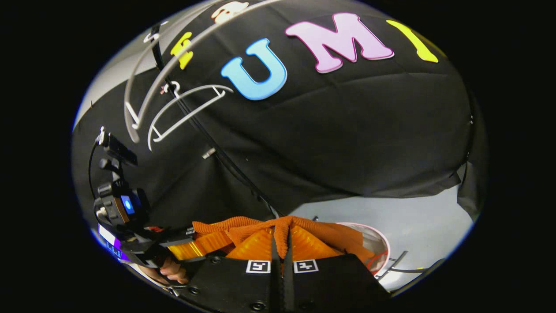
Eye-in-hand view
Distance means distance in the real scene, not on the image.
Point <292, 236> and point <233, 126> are 0.79 meters apart.
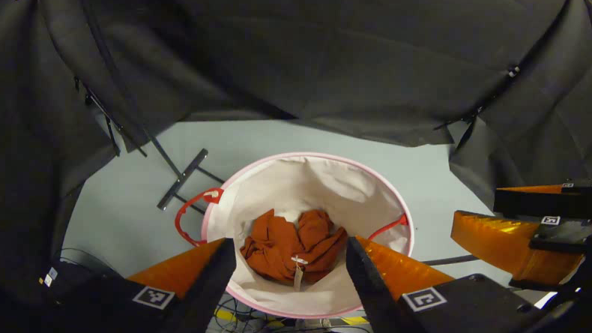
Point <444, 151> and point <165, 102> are 1.29 meters apart.
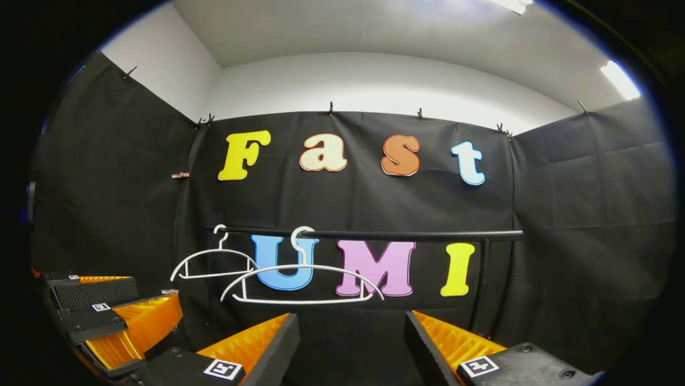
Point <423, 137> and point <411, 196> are 0.40 meters apart.
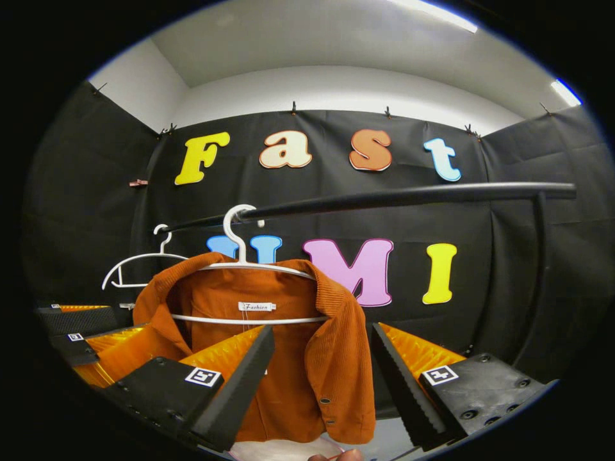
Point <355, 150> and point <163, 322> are 0.95 meters apart.
